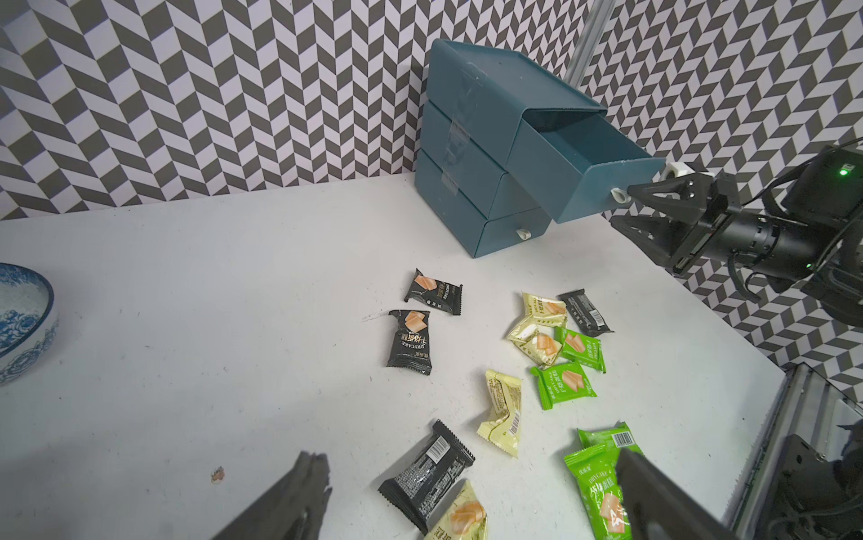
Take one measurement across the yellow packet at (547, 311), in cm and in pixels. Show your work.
Actual span ≈ 6.8 cm
Opposite edges: (524, 306), (567, 316)
Span in pixels = √((567 − 524)² + (316 − 306)²) = 44 px
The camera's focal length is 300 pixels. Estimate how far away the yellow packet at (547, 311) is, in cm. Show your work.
Distance from the camera = focal length × actual span / span in pixels = 300 × 6.8 / 44 = 46.4 cm
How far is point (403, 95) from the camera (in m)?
0.537
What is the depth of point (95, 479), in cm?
24.2
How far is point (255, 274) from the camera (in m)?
0.397
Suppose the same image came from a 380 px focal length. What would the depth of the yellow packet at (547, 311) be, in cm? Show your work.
Distance from the camera = focal length × actual span / span in pixels = 380 × 6.8 / 44 = 58.7 cm
